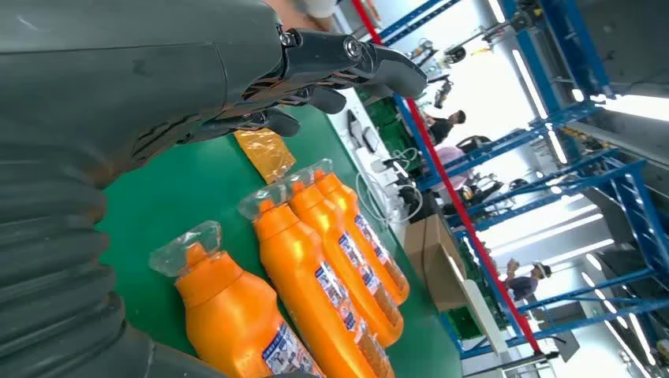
the surface at [201, 266] z distance from camera = 27 centimetres
the surface at [213, 349] to the surface at [209, 296] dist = 4 centimetres
camera depth of the surface at [213, 349] = 26 centimetres
sensor-to-surface at [209, 296] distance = 27 centimetres
